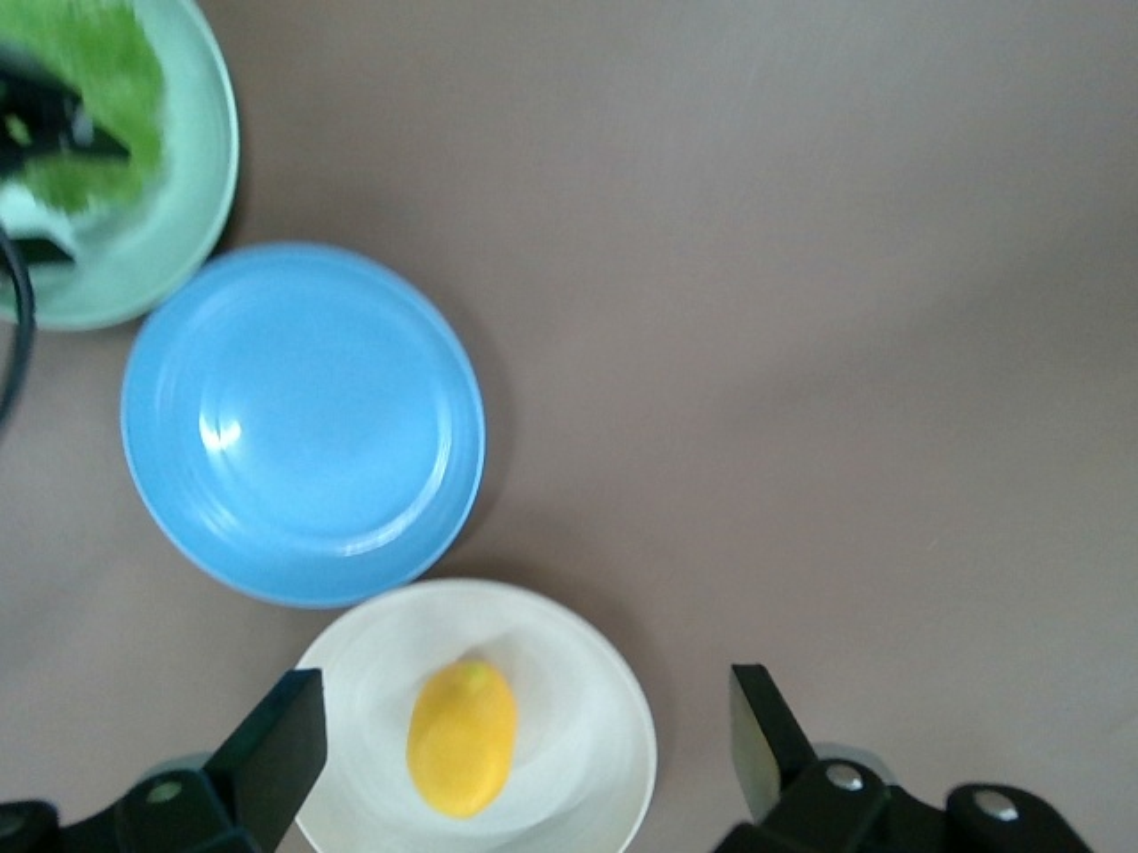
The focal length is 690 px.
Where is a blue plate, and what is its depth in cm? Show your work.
Pixel: (306, 422)
Opposite edges: (174, 295), (437, 557)
Size in the image = sqrt((437 - 174)**2 + (557 - 295)**2) = 371 px
Real size ~ 19.6 cm
Distance from the camera = focal length * real size / size in the image = 690 * 19.6 / 371 = 36.5 cm
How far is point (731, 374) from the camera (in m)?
0.391
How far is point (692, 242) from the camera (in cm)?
37.7
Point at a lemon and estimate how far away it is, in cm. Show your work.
Pixel: (464, 718)
Opposite edges: (409, 729), (512, 745)
Size in the image = sqrt((512 - 409)**2 + (745 - 729)**2) = 104 px
Real size ~ 5.9 cm
Distance from the camera = focal length * real size / size in the image = 690 * 5.9 / 104 = 39.1 cm
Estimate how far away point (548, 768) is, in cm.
42.3
